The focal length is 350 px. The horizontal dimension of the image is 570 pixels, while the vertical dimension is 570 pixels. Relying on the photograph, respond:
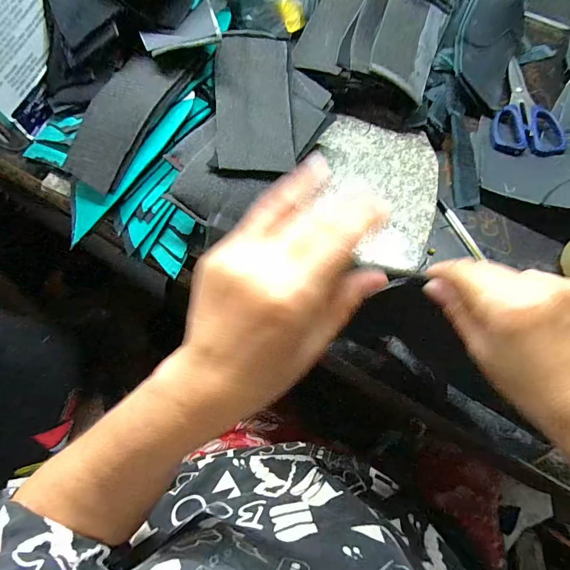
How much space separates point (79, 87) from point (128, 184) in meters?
0.135

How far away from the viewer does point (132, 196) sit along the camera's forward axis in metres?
0.357

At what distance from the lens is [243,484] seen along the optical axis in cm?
37.0

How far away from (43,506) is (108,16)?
0.438 m

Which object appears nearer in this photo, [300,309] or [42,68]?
[300,309]

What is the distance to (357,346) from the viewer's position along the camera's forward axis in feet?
1.151

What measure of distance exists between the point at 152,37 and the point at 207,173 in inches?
6.54

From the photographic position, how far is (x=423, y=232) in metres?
0.377

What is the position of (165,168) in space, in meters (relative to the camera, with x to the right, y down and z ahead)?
(-0.120, -0.117, 0.355)

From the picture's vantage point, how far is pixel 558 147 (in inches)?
16.50

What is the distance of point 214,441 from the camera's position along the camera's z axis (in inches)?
17.96

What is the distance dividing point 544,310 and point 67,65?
484 millimetres

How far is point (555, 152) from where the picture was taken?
41.8cm

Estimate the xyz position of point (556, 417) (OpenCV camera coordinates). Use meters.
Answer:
(0.150, 0.074, 0.196)

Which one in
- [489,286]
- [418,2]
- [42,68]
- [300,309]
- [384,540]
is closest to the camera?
[300,309]

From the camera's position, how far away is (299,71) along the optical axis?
0.397 metres

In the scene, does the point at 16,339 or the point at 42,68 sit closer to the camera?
the point at 42,68

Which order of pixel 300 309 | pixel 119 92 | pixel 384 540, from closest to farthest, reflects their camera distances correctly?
pixel 300 309, pixel 384 540, pixel 119 92

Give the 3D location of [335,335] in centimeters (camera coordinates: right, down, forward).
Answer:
(2.7, 2.7, 19.2)

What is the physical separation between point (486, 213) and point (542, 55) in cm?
30.0

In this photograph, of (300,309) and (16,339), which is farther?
(16,339)

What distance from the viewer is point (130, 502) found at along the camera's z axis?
0.793ft

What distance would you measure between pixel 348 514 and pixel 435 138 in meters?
0.414
